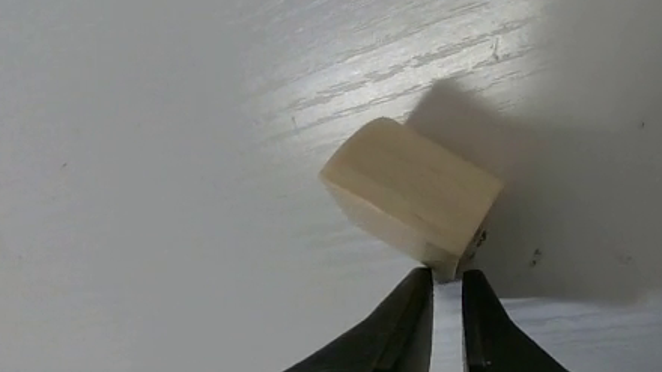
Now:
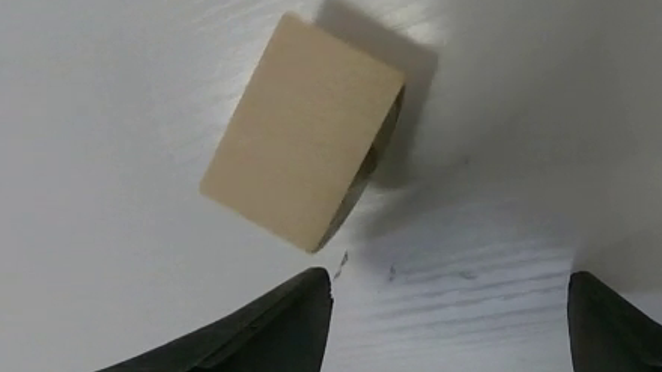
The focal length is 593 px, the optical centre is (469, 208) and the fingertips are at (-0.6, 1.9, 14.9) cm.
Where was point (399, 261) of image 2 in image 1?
[542, 245]
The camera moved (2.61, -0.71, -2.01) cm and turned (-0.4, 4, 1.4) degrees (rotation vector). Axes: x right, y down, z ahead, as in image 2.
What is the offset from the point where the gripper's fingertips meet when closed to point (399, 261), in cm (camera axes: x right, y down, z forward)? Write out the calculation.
Same point in image 1: (542, 245)
Lens distortion: small
Without the rotation = (542, 245) rotated by (0.4, -4, -1.4) degrees = (501, 239)
Shift in x = 501 - 399 = 102 px
Pixels from centre = 501 - 469 = 32 px
Depth = (focal length * move right - pixels from centre * move ahead) / shift = (593 * 2.61 - 32 * (-2.01)) / 102 = (1547.73 - (-64.32)) / 102 = 1612.05 / 102 = 15.8 cm
Right of the camera = (x - centre x) * depth / focal length = (399 - 469) * 15.8 / 593 = -1.9 cm
Down from the camera = (y - centre y) * depth / focal length = (261 - 208) * 15.8 / 593 = 1.4 cm
Offset = (right, down, depth) - fingertips = (-1.9, 1.4, 15.8) - (-0.6, 1.9, 14.9) = (-1.3, -0.5, 0.9) cm
Would the fingertips close on that exact spot? maybe
